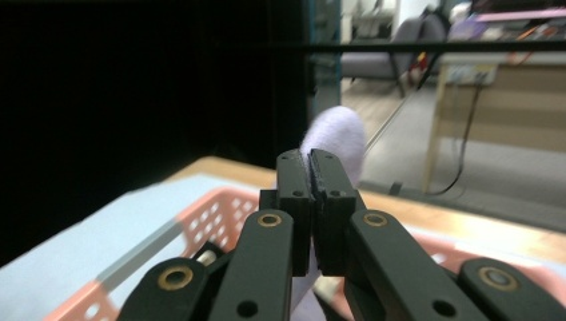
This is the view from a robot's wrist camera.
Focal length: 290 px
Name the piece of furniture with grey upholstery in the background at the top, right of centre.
A chair
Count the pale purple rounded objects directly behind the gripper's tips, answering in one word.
One
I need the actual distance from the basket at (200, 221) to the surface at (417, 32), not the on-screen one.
~327cm
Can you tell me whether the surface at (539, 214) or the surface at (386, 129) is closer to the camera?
The surface at (539, 214)
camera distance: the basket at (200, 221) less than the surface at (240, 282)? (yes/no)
No
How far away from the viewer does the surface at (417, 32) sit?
~291cm
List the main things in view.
Black gripper, pink basket, pale purple object, table, chair, desk, cable
